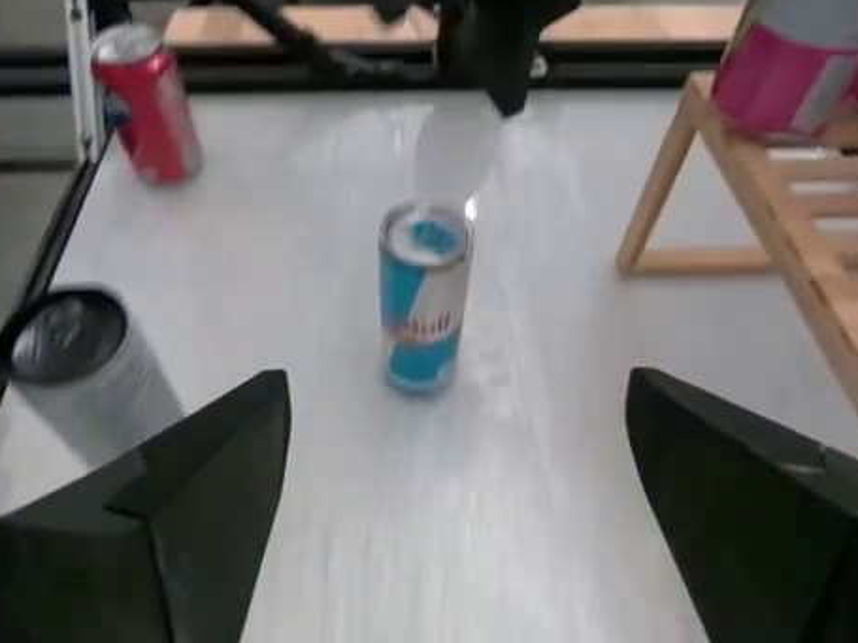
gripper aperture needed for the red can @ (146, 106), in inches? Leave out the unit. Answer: 2.5
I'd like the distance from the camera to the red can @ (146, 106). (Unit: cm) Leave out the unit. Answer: 48.1
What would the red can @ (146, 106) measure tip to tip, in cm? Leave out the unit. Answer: 12.8
